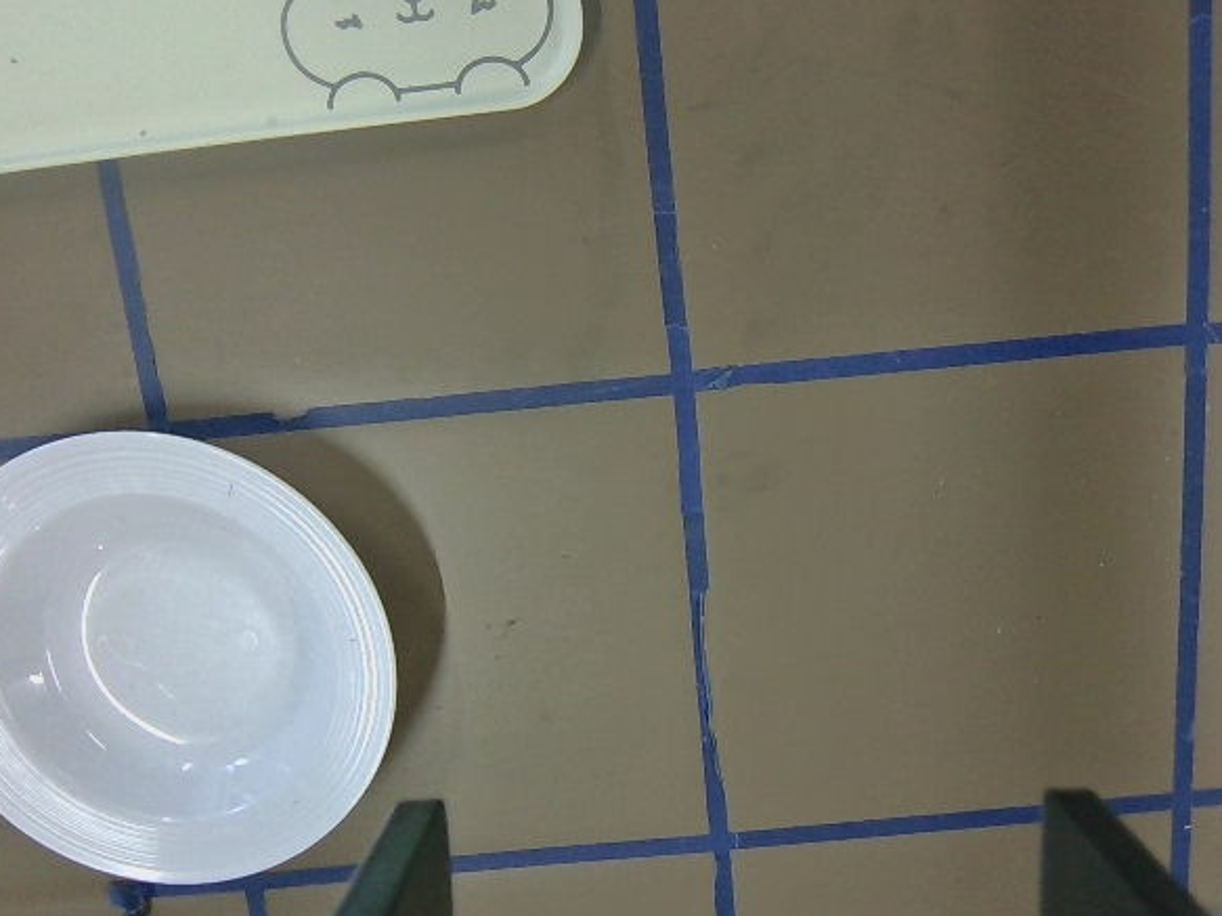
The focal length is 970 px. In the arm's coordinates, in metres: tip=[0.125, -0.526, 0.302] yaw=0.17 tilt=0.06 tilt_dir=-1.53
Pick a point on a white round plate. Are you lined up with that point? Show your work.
White round plate: pixel (193, 673)
Going straight down, the gripper lands at: (698, 486)
Offset right in the picture ≈ -0.250 m
Offset up in the picture ≈ -0.089 m
Picture right, in the arm's axes = (cos(yaw), sin(yaw)) = (cos(0.17), sin(0.17)) = (0.986, 0.169)
Picture up, in the arm's axes = (-sin(yaw), cos(yaw)) = (-0.169, 0.986)
Move = offset right × picture right + offset up × picture up = -0.250 × (0.986, 0.169) + (-0.089) × (-0.169, 0.986) = (-0.231, -0.130) m
Goal = tip + move = (0.125, -0.526) + (-0.231, -0.130) = (-0.106, -0.656) m
Distance to move = √((-0.231)² + (-0.130)²) = 0.265 m
Lined up (within 0.02 m)? 0.265 ≥ 0.02, so no
